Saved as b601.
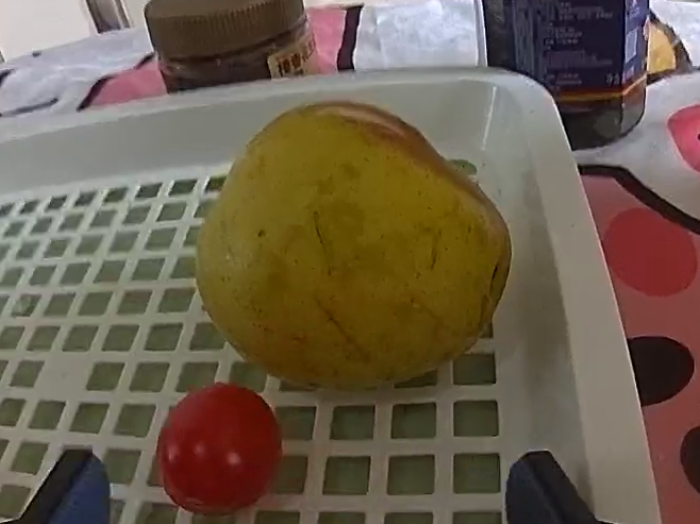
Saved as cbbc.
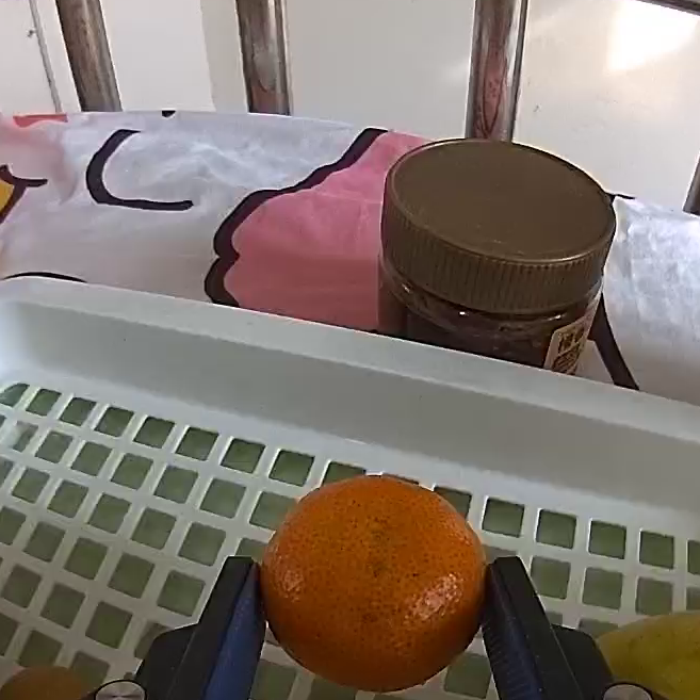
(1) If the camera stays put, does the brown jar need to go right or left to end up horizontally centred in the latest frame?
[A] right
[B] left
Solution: B
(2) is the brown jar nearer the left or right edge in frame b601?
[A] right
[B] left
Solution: B
